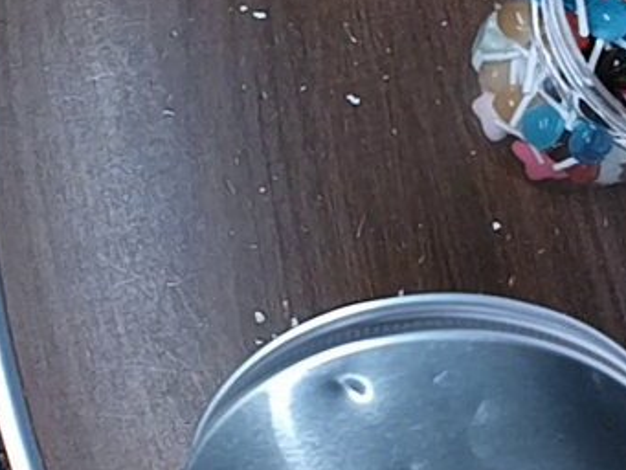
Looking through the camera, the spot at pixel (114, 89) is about 23.5 centimeters away.
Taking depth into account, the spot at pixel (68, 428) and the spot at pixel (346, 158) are 15.5 centimeters apart.
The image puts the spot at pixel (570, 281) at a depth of 22.7 centimeters.
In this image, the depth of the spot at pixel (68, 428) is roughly 23.3 centimeters.
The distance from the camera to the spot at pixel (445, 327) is 8.3 centimeters.
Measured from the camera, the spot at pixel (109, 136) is 23.4 centimeters away.
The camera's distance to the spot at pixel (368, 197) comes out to 23.1 centimeters.
